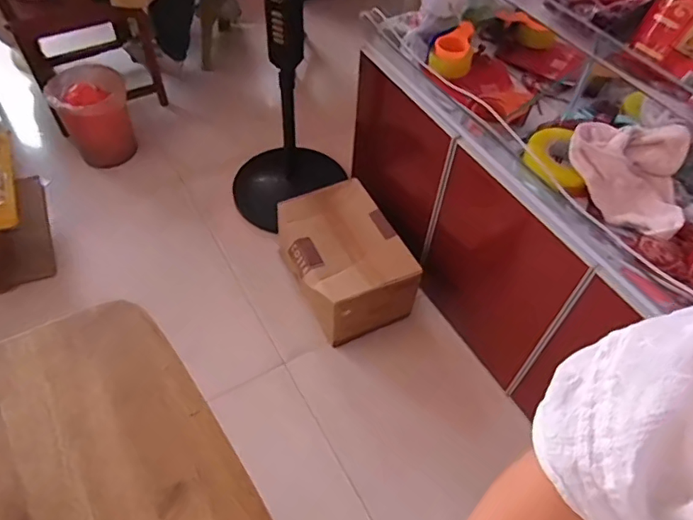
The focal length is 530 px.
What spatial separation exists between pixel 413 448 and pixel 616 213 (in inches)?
27.44

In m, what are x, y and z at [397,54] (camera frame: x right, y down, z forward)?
(0.122, -0.497, 1.276)

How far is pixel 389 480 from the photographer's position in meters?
1.234

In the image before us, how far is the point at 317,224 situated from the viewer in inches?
57.85

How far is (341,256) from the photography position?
1.412 meters

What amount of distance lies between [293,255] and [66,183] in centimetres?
102.3

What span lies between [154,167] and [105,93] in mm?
284

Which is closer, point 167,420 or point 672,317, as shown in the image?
point 672,317

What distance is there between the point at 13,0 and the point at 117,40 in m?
0.562

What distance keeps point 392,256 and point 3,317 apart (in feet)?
4.059

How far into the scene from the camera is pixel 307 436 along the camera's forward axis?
1.302 m

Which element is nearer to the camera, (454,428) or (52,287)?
(454,428)

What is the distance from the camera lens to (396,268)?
4.537ft

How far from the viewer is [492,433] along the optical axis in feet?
4.285

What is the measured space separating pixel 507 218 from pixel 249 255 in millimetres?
771

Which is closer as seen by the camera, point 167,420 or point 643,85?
point 167,420

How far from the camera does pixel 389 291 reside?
1.387m

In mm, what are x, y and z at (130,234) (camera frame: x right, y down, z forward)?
(-700, -81, 1710)

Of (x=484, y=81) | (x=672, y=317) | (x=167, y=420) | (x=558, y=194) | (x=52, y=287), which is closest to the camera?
(x=672, y=317)

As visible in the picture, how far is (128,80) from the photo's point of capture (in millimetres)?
2175

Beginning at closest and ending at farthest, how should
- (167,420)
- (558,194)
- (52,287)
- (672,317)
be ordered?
(672,317) → (167,420) → (558,194) → (52,287)

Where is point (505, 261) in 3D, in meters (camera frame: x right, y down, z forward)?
(0.443, 0.005, 1.473)

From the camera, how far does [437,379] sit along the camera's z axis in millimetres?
1369
